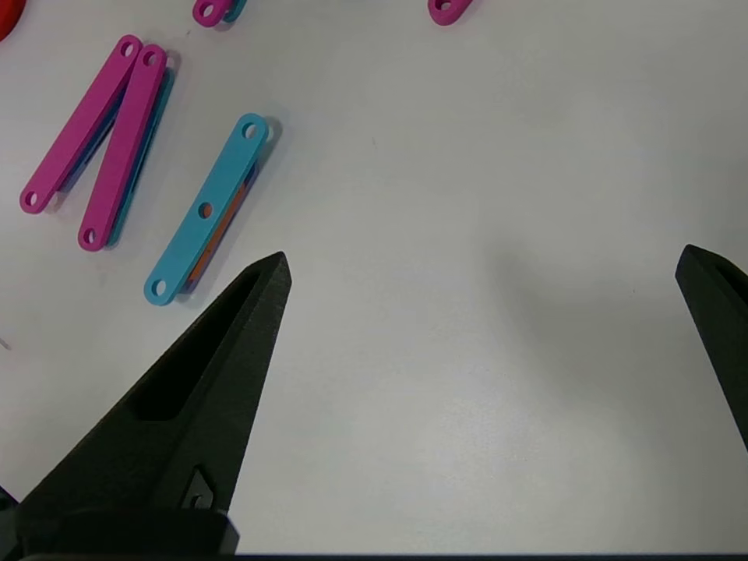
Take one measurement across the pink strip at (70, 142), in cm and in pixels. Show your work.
Physical size ~ 12.9 cm
Edges: (26, 212), (137, 39)
Size in pixels = sqrt((137 - 26)**2 + (212 - 39)**2) = 206 px
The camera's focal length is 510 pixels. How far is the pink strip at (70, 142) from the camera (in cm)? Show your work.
Distance = focal length * physical size / size in pixels = 510 * 12.9 / 206 = 31.9 cm
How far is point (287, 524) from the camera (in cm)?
25.2
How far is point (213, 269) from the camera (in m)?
0.285
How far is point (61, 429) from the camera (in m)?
0.301
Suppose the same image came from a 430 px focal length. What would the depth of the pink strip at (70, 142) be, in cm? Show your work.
Distance = focal length * physical size / size in pixels = 430 * 12.9 / 206 = 26.9 cm
